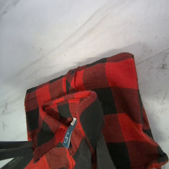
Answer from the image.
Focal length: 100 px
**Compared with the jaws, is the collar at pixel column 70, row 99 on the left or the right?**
Should be left.

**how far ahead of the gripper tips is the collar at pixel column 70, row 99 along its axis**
0.069 metres from the fingertips.

